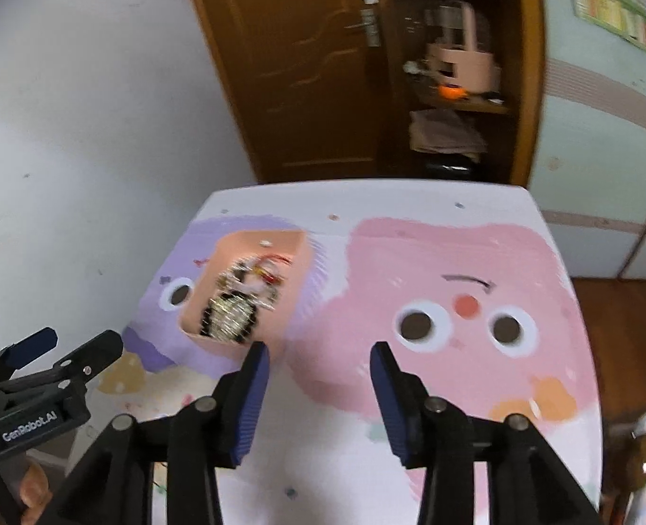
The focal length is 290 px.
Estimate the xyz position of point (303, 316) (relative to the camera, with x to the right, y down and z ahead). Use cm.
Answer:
(-2.4, 6.6, 35.1)

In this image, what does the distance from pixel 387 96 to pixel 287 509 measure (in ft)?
4.912

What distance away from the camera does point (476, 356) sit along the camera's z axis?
0.269 meters

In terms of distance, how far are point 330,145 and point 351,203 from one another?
113.7cm

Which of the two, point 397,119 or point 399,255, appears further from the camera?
point 397,119

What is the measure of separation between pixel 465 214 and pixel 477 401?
29.6cm

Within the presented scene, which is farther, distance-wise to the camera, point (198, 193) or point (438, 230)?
point (198, 193)

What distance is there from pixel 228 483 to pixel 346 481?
120 millimetres

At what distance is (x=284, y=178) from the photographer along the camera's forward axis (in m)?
1.722

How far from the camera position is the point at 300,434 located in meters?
0.249

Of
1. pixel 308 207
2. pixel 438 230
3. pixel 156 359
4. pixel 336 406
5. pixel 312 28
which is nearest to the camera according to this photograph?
pixel 336 406

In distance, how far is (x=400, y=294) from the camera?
34.6 cm

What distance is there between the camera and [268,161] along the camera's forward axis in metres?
1.640

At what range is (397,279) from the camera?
36.2 centimetres

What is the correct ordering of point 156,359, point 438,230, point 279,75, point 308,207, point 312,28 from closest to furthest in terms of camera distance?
point 156,359 → point 438,230 → point 308,207 → point 312,28 → point 279,75

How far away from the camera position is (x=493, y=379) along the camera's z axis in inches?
9.71

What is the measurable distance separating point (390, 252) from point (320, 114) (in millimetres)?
1228

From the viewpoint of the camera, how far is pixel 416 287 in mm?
349

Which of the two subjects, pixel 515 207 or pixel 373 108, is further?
pixel 373 108

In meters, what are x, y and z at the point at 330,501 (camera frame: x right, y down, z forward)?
(0.008, 0.216, 0.197)

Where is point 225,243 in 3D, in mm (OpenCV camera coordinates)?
(-144, -28, 414)

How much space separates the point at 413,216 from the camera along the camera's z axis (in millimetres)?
440

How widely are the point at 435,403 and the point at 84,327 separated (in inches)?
38.24
